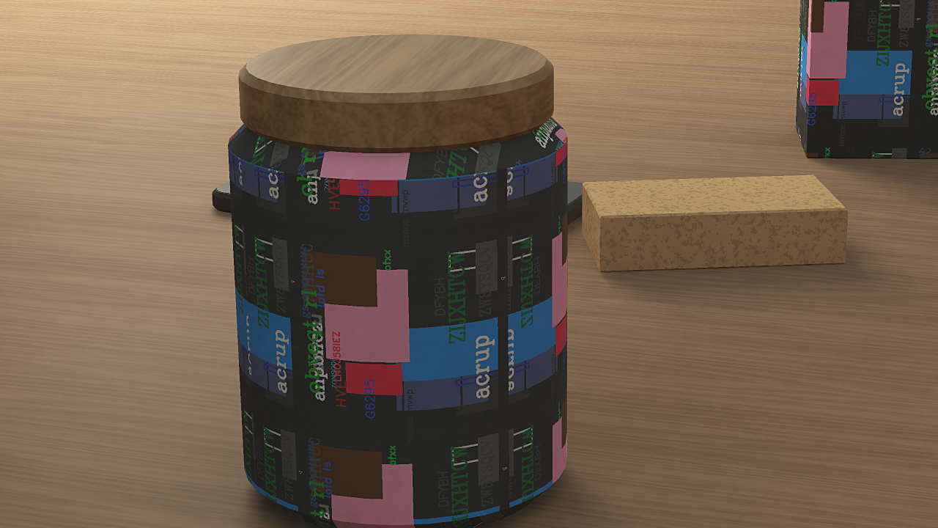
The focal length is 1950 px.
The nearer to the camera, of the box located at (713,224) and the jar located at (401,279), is the jar.
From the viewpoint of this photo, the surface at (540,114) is 19.3in away.
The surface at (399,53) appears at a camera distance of 20.2in.
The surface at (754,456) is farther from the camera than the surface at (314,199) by 3.0in.
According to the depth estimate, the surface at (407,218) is 18.5in from the camera.
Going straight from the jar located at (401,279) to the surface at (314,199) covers 1.1in.
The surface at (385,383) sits 19.0in from the camera.
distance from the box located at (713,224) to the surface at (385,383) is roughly 10.2in
